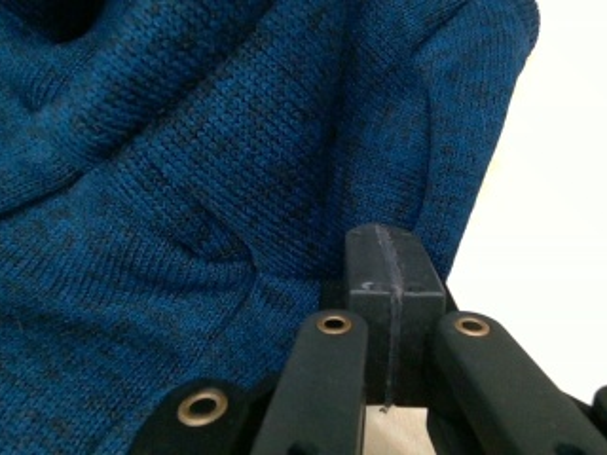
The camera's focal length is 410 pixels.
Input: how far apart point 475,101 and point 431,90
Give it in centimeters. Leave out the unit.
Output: 1.3
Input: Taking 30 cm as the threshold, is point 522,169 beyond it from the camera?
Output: no
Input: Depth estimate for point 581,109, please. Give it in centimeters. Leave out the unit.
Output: 13.6
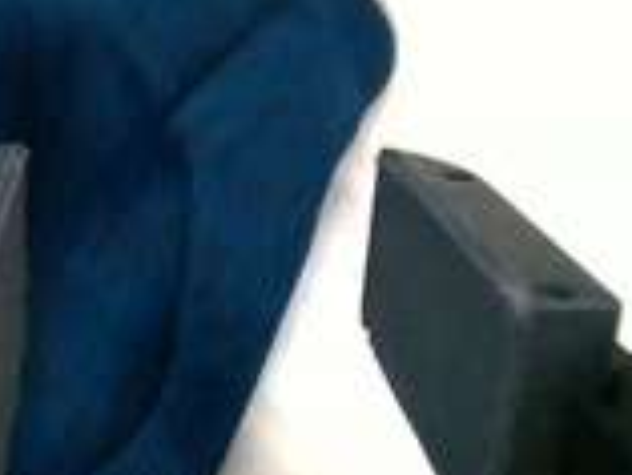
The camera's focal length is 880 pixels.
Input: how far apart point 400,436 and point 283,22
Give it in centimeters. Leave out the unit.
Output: 7.8
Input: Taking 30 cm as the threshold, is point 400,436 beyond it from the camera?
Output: no
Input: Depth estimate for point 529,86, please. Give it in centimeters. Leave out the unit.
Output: 19.2
